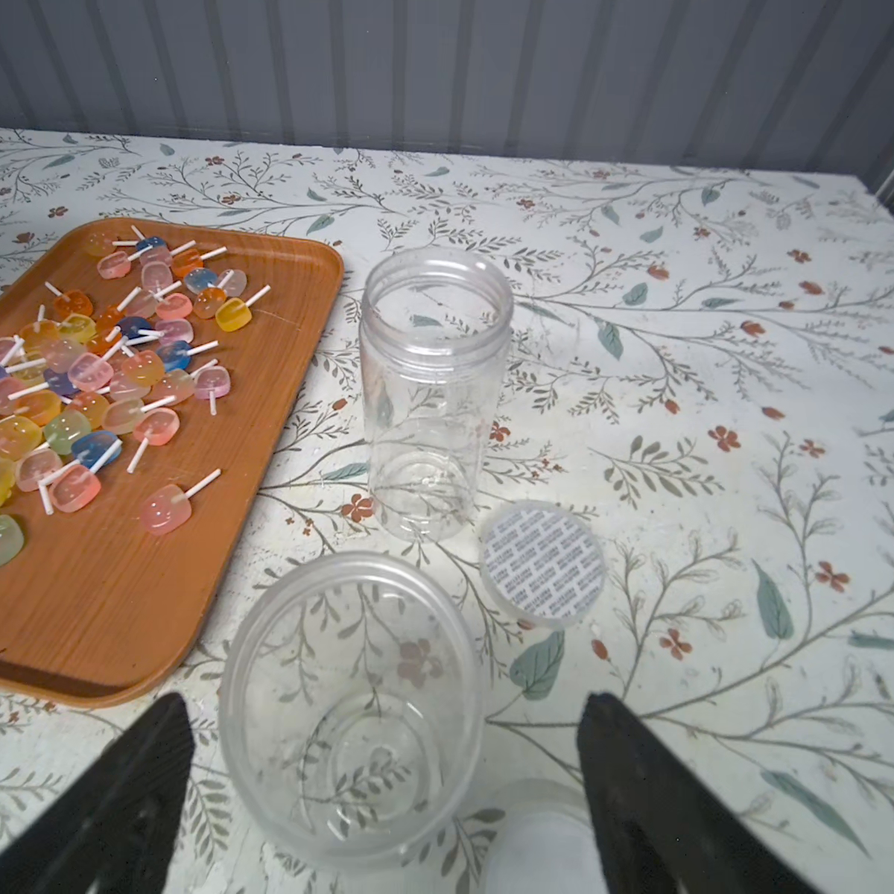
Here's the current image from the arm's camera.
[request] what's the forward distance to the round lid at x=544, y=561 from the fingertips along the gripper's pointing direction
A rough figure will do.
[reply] 12 centimetres
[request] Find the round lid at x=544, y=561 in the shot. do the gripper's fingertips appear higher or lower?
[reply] Lower
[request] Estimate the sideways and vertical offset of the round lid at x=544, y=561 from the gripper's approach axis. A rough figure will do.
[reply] Right: 7 centimetres and down: 6 centimetres
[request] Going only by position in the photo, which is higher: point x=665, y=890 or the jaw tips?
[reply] The jaw tips
